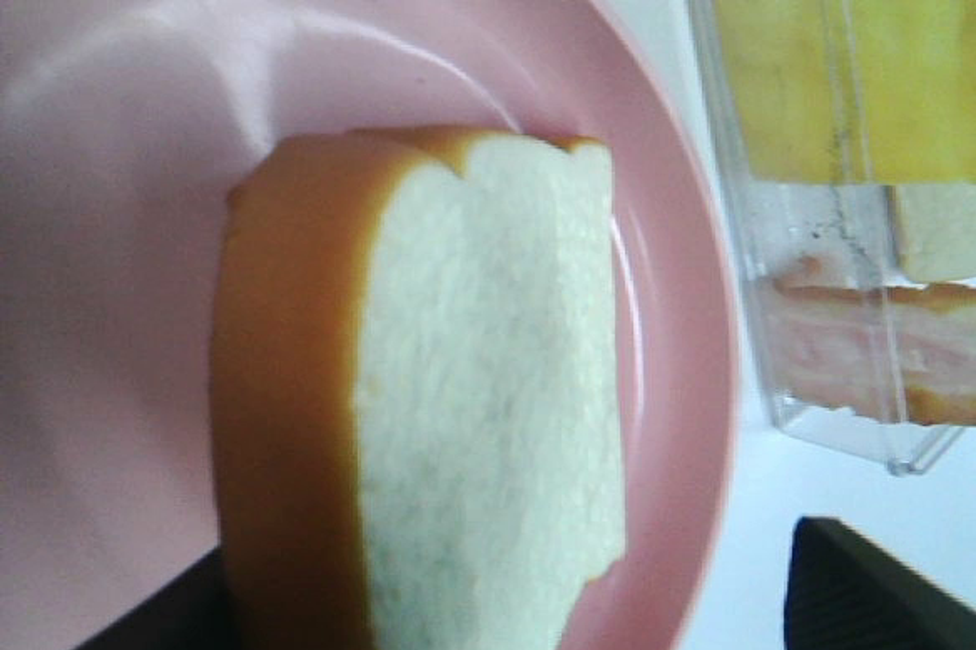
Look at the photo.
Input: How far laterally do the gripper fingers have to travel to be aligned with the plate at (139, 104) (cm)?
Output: left by 7.0
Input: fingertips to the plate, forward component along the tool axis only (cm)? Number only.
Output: 5.6
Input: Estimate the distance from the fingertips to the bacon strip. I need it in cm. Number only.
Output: 16.9
